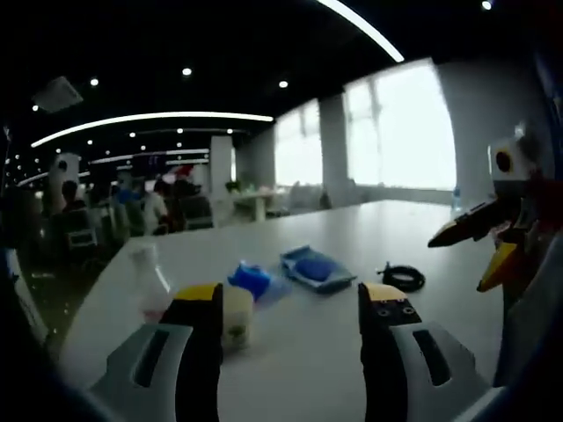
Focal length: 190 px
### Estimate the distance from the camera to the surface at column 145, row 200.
It's 1.7 meters away.

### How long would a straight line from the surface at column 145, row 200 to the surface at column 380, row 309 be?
2.4 meters

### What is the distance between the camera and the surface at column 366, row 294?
0.1 meters.

